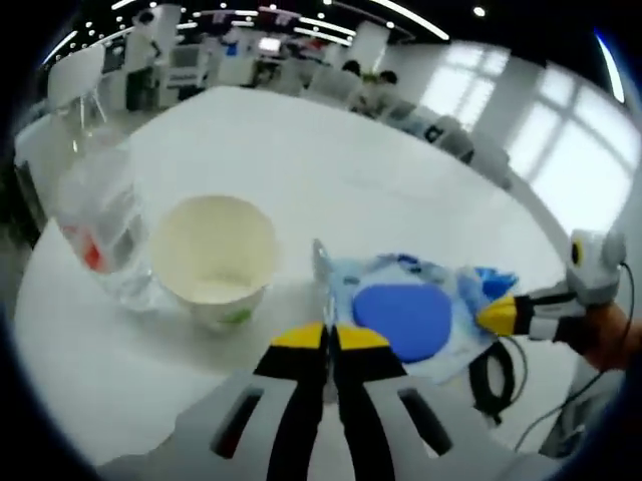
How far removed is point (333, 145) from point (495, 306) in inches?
16.53

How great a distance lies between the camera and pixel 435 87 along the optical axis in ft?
9.88

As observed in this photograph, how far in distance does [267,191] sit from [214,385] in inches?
8.75

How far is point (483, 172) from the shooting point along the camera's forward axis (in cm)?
114.9

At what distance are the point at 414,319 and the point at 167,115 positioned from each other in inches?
24.45

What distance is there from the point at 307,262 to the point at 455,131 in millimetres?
2318

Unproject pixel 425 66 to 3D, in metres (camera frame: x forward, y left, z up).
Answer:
(3.160, -2.112, 3.675)

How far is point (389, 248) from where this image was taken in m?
0.26

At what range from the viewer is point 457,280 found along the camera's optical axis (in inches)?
8.09

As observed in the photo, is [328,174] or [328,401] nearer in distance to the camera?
[328,401]

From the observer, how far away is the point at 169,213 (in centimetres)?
9.1

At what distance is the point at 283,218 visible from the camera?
0.24 meters

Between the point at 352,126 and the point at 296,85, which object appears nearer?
the point at 352,126

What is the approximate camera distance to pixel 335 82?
172.4cm

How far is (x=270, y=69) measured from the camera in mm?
3095

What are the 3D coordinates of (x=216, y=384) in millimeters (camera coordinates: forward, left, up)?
(105, 77, -102)

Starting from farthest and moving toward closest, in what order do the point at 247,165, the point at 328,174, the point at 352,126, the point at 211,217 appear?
the point at 352,126
the point at 328,174
the point at 247,165
the point at 211,217

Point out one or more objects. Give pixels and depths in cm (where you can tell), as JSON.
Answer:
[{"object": "paper cup", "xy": [213, 259]}, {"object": "clear water bottle", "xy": [99, 225]}, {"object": "round white table", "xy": [331, 170], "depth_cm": 35.2}, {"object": "clear wipes pack", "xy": [401, 319]}]
